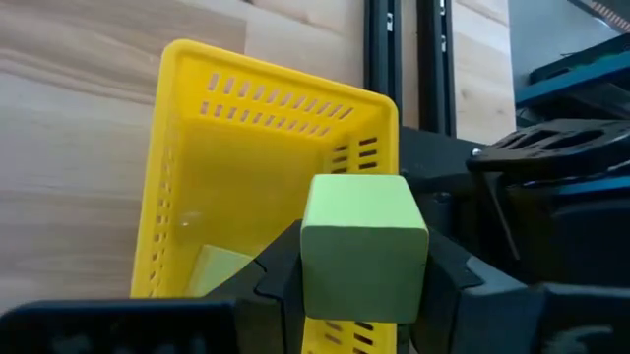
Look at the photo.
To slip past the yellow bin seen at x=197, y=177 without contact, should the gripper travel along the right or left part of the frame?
right

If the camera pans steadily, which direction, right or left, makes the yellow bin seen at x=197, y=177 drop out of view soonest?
right

